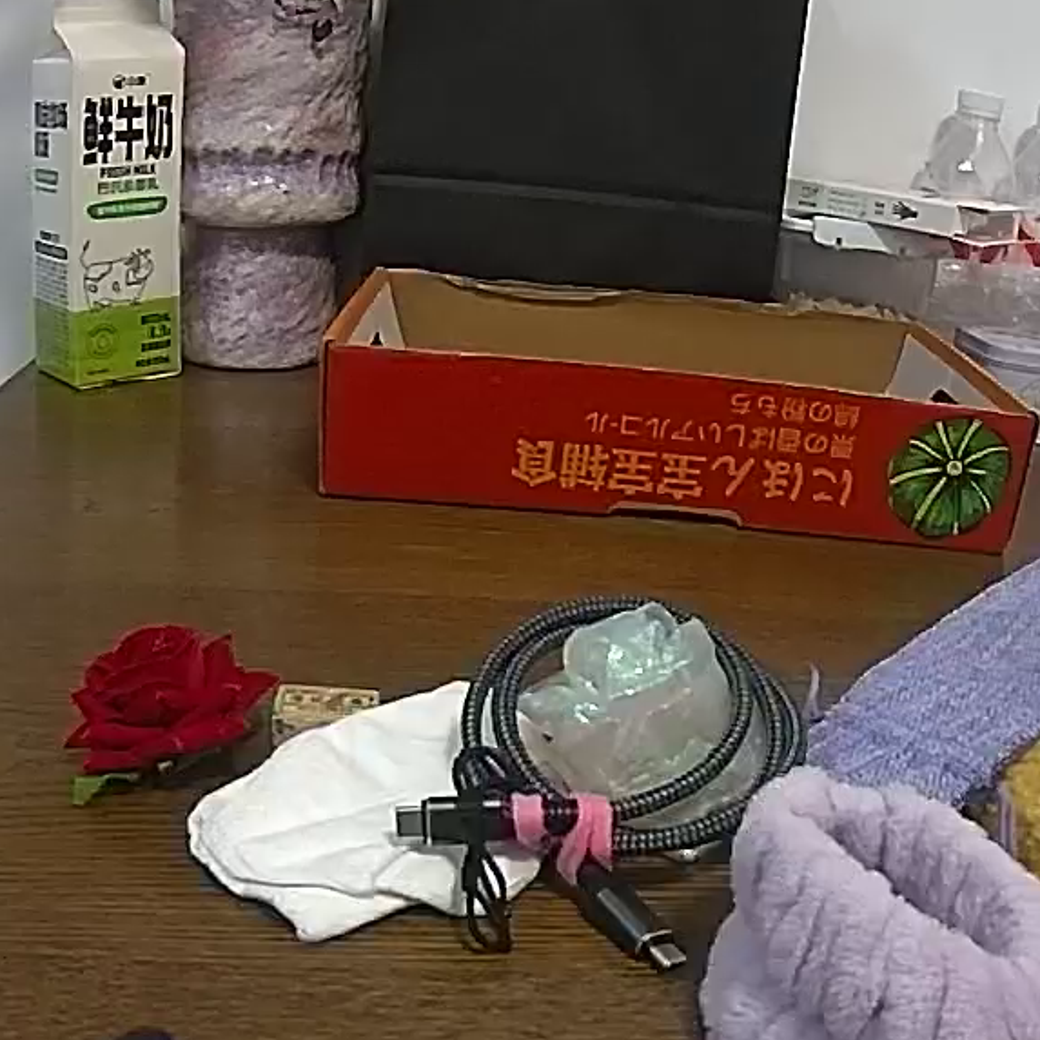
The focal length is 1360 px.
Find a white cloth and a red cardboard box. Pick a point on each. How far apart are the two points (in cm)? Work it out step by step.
White cloth: pixel (296, 837), depth: about 33.5 cm
Red cardboard box: pixel (458, 394), depth: about 58.2 cm
Offset across the image: about 17.0 cm
Depth offset = 58.2 - 33.5 = 24.7 cm
Straight-line distance = sqrt(offset across the image^2 + depth offset^2) = sqrt(17.0^2 + 24.7^2) = 30.0 cm
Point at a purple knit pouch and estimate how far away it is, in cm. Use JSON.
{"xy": [892, 1000], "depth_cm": 25.3}
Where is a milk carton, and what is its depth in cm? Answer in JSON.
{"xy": [106, 91], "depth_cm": 67.4}
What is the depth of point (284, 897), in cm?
32.3
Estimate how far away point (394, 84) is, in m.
0.744
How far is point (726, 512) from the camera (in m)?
0.618
